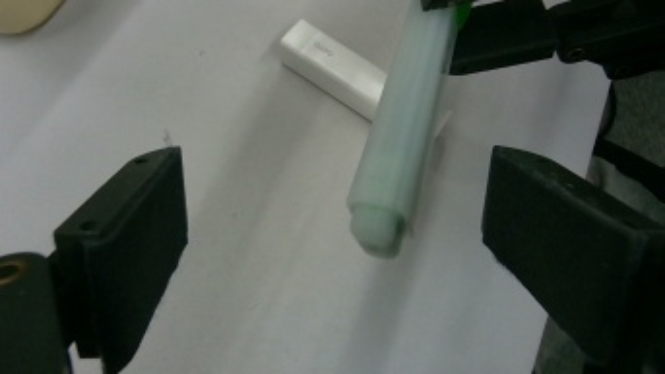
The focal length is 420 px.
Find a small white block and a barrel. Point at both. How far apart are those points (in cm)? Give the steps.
Small white block: at (332, 70), depth ≈ 20.3 cm
Barrel: at (400, 121), depth ≈ 11.0 cm
Gap in the image plane ≈ 3.1 cm
Depth gap = 20.3 - 11.0 = 9.3 cm
Straight-line distance = √(gap in the image plane² + depth gap²) = √(3.1² + 9.3²) = 9.8 cm
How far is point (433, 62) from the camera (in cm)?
11.8
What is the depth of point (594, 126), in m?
0.23
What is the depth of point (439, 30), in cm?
12.3
